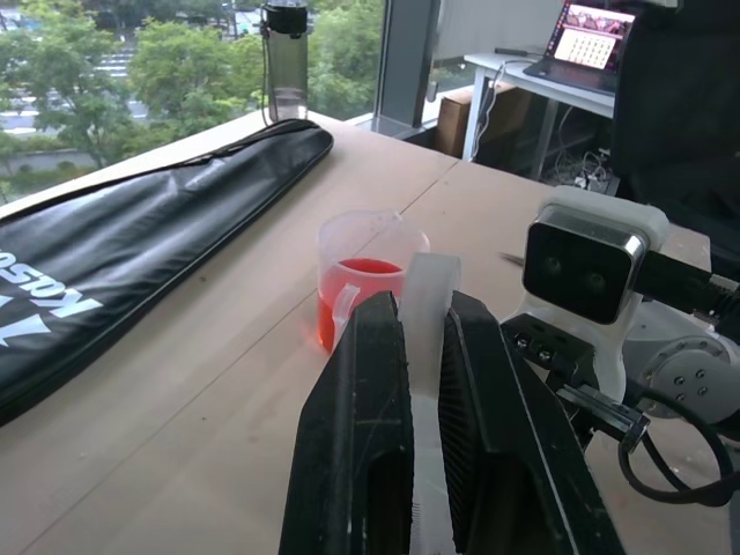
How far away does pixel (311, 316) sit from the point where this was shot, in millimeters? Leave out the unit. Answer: 406
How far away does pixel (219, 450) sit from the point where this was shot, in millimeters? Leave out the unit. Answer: 296
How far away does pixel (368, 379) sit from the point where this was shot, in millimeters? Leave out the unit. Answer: 66
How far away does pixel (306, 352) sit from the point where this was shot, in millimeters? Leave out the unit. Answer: 373
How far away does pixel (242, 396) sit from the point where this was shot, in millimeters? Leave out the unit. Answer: 330
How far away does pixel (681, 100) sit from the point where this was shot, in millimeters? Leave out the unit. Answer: 948
